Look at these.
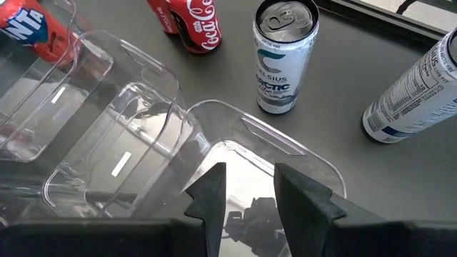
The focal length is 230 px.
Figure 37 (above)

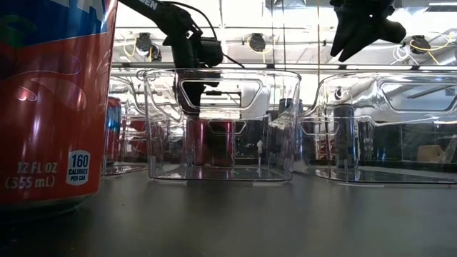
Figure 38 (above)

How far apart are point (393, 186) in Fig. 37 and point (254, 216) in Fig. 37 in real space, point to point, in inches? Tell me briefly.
Straight line: 7.0 inches.
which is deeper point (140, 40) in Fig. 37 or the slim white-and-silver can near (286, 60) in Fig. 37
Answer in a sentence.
Point (140, 40) in Fig. 37 is farther.
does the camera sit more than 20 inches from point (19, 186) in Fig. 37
no
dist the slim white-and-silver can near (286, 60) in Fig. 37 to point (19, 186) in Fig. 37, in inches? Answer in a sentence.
They're about 16.0 inches apart.
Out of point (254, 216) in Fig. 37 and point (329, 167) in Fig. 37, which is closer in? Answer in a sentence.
It looks like point (329, 167) in Fig. 37 is nearer.
